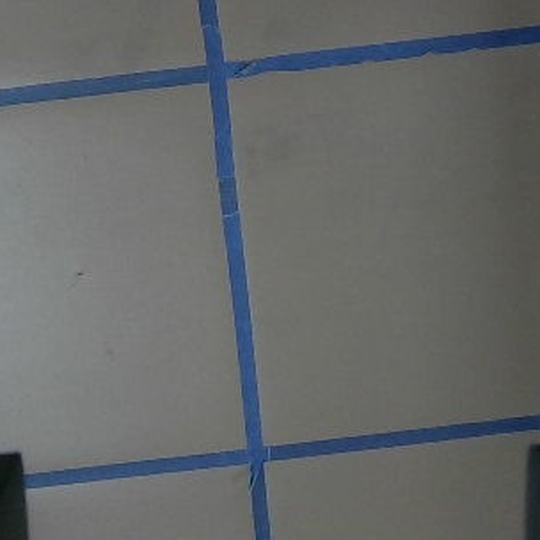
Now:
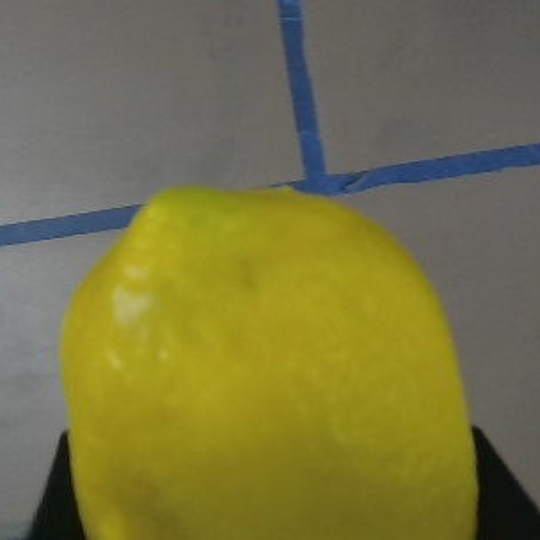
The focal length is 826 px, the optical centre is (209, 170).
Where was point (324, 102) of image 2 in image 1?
[223, 2]
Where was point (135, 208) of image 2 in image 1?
[71, 83]
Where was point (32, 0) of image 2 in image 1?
out of view
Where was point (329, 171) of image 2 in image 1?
[226, 58]
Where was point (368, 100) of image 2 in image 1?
[258, 2]
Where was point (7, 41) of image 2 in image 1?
out of view
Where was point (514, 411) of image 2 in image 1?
[374, 269]
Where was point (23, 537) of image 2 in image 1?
on the gripper
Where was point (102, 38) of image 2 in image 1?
out of view
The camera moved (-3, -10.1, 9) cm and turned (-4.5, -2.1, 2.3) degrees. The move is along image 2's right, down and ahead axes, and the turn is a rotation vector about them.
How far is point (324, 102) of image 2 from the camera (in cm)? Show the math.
Match in image 1: (223, 2)
Lens distortion: small
Without the rotation = (223, 2) rotated by (4.5, 2.1, -2.3) degrees = (246, -68)
Disparity in y = -68 - 102 = -170 px
Pixels from centre = -68 - 170 = -238 px
Depth = (focal length · move down - pixels from centre · move ahead) / disparity = (826 · (-10.1) - (-238) · 9) / (-170) = (-8342.6 - (-2142)) / (-170) = -6200.6 / (-170) = 36.5 cm
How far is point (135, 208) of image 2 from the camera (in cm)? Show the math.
Match in image 1: (71, 83)
Lens distortion: small
Without the rotation = (71, 83) rotated by (4.5, 2.1, -2.3) degrees = (96, 22)
Disparity in y = 22 - 208 = -186 px
Pixels from centre = 22 - 170 = -148 px
Depth = (focal length · move down - pixels from centre · move ahead) / disparity = (826 · (-10.1) - (-148) · 9) / (-186) = (-8342.6 - (-1332)) / (-186) = -7010.6 / (-186) = 37.7 cm
